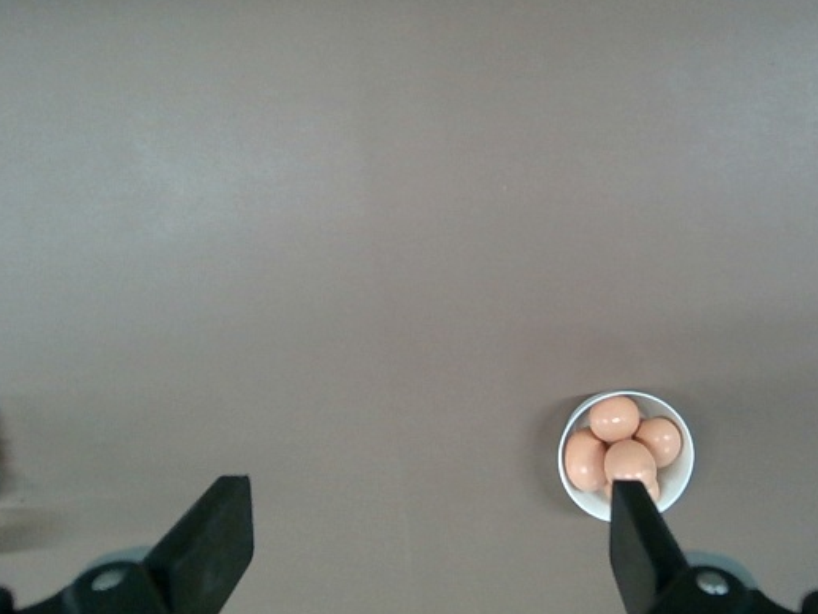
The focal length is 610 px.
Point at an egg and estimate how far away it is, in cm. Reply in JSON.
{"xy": [616, 416], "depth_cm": 52.2}
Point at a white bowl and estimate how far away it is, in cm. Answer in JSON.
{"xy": [674, 477], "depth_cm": 53.4}
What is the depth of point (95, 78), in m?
0.549
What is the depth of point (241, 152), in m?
0.553
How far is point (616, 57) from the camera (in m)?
0.544
